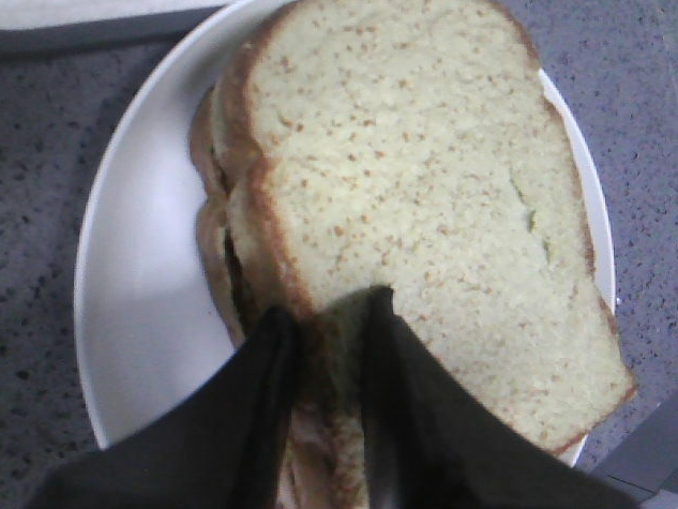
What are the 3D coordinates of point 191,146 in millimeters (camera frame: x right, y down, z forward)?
(-39, -29, 139)

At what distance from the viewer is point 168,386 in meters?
0.14

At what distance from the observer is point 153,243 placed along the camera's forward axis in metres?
0.14

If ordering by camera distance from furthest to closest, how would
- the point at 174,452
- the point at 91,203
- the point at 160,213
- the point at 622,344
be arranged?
the point at 622,344, the point at 160,213, the point at 91,203, the point at 174,452

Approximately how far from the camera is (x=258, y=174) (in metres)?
0.11

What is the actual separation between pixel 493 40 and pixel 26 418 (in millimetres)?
155

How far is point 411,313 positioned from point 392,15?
75 millimetres

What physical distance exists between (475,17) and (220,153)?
8.0 cm

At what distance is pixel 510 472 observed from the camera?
65 mm

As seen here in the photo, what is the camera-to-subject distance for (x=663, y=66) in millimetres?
258

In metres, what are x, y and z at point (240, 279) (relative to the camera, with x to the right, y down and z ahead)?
(-0.024, 0.006, 0.129)

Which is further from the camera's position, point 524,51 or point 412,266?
point 524,51

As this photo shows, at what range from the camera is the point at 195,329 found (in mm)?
143

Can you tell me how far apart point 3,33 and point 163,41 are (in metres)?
0.04

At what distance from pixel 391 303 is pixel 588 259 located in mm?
80

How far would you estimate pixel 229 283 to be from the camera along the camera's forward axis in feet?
0.42

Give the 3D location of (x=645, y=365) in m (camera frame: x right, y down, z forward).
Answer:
(0.140, 0.051, 0.245)

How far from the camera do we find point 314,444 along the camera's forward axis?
0.12m

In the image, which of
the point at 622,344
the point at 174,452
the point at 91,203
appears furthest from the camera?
the point at 622,344

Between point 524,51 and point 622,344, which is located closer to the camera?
point 524,51

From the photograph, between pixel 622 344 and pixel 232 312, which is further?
pixel 622 344

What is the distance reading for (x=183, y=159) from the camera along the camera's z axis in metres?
0.14
